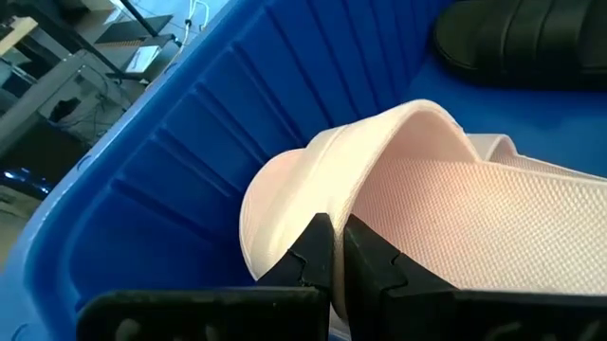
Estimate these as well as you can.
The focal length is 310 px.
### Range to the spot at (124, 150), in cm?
14.9 cm

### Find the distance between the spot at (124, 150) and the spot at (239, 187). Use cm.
7.0 cm

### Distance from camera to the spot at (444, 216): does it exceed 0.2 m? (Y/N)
N

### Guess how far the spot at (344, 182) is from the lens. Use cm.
10.4 cm

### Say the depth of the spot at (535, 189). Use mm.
121 mm

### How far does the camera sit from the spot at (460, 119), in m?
0.308 m

